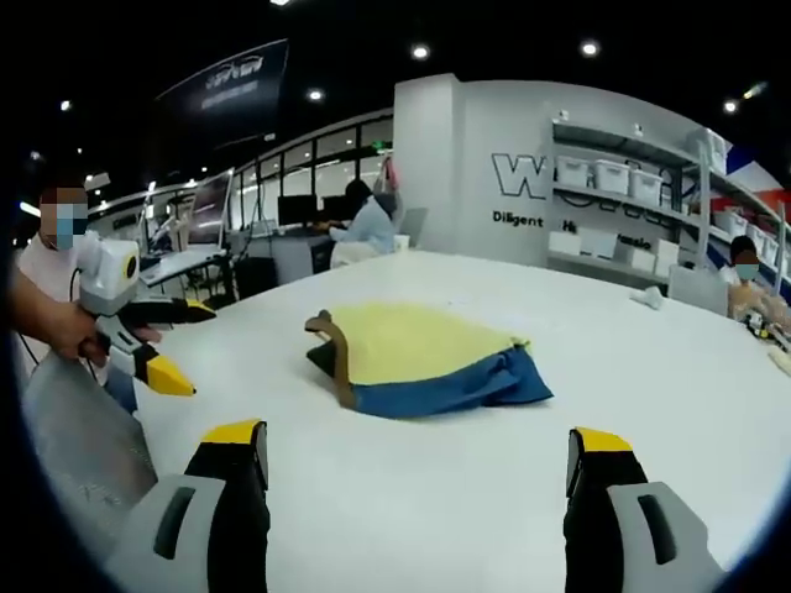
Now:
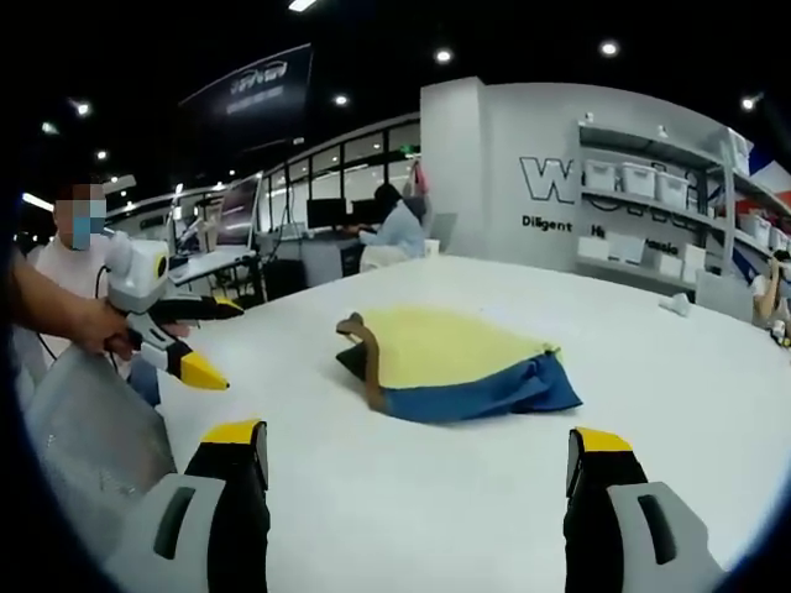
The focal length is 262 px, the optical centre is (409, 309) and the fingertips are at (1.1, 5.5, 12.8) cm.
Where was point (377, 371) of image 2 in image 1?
[347, 368]
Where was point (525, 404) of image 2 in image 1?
[495, 397]
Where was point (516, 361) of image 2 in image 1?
[485, 355]
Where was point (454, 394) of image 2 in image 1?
[424, 389]
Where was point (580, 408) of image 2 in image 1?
[551, 400]
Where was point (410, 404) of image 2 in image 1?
[381, 400]
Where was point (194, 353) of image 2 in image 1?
[161, 357]
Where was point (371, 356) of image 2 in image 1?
[340, 353]
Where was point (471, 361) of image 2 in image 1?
[441, 356]
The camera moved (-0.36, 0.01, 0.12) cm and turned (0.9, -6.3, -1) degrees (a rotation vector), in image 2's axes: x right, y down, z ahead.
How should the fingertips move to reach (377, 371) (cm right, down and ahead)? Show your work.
Match in image 1: (347, 368)
Lens distortion: small
Corrected for the turn = (347, 368) rotated by (-0.9, 6.3, 1) degrees = (376, 370)
Parallax in x = 376 - 377 = -1 px, too small to triangulate
Depth by eye ≈ 30.5 cm
Right of the camera ≈ -3.9 cm
Down from the camera ≈ 7.4 cm
From the fingertips = (right, down, depth) - fingertips = (-3.9, 7.4, 30.5) - (1.1, 5.5, 12.8) = (-5.0, 1.9, 17.7) cm
Between the fingers? no
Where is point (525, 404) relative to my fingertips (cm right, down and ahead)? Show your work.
Match in image 1: (495, 397)
Lens distortion: too large to triangulate
Depth by eye ≈ 25.8 cm
Right of the camera ≈ 12.9 cm
Down from the camera ≈ 10.6 cm
From the fingertips = (right, down, depth) - fingertips = (12.9, 10.6, 25.8) - (1.1, 5.5, 12.8) = (11.8, 5.1, 13.0) cm
Between the fingers? no
